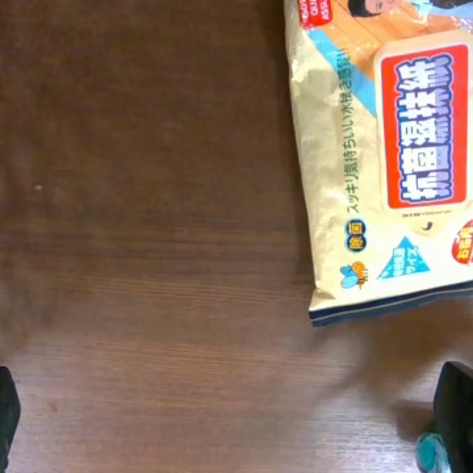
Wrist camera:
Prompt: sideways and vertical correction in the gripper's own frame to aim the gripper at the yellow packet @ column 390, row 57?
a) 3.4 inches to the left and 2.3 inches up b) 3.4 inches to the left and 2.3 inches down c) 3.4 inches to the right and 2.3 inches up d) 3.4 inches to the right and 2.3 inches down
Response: c)

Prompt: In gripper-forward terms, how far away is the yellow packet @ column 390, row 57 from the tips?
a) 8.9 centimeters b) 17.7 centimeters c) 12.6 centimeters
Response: b)

